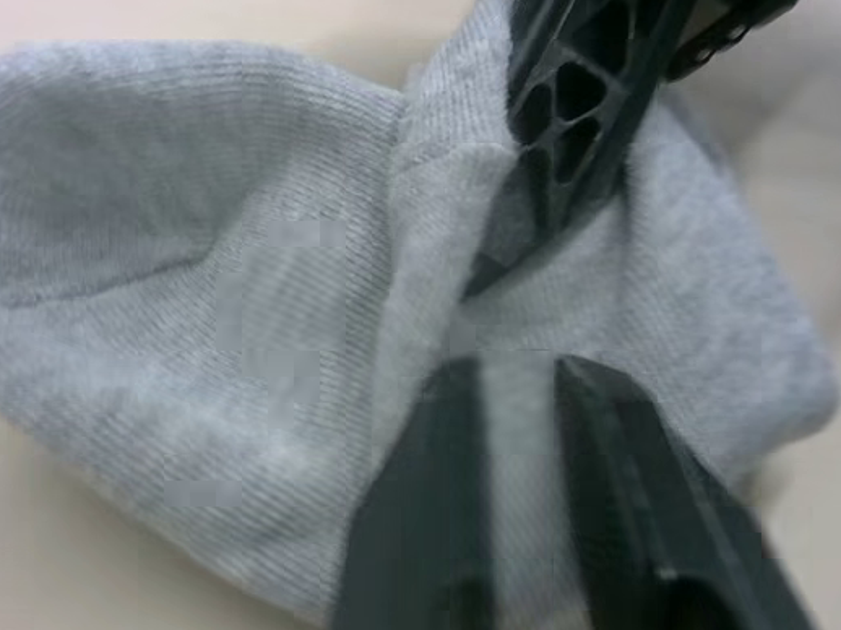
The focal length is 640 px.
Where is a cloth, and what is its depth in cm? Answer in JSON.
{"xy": [202, 247], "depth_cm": 11.1}
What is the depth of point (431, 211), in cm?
9.5
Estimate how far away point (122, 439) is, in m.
0.088
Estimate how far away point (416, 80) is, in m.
0.113
